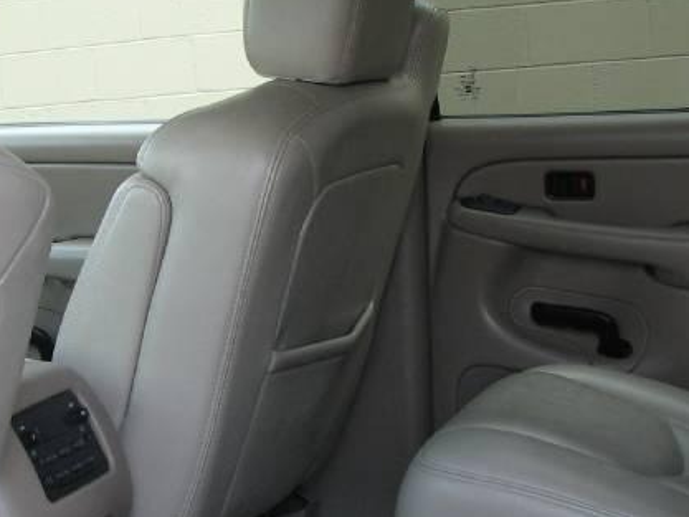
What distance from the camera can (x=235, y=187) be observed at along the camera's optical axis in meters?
2.25

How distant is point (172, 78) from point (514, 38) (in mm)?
1289

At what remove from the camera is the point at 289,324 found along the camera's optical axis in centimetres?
244

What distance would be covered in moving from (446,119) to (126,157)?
71 centimetres

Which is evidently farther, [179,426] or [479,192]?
[479,192]

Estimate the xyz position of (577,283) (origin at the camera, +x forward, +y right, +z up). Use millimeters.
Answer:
(3163, 449, -49)

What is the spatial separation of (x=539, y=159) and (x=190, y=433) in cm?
112

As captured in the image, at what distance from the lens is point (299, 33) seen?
2.41 metres

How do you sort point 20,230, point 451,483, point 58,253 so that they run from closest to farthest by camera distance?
1. point 20,230
2. point 451,483
3. point 58,253

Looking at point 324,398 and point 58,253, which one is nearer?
point 324,398

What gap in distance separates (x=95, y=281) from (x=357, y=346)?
1.95 feet

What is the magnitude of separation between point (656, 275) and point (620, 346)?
153 millimetres

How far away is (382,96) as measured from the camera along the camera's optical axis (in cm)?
256

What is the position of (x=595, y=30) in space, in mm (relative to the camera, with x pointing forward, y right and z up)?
(3168, 481, 437)

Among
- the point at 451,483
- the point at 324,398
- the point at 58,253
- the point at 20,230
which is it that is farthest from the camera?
the point at 58,253

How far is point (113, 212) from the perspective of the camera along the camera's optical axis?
2.35 m

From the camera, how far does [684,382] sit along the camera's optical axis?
3077 millimetres

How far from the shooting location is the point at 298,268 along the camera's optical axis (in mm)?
2386

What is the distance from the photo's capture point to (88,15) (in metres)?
4.19

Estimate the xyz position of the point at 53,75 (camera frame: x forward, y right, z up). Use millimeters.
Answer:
(4170, -751, 473)

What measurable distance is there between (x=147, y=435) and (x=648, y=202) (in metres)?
1.20

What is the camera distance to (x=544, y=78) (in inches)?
127

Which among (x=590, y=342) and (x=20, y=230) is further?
(x=590, y=342)
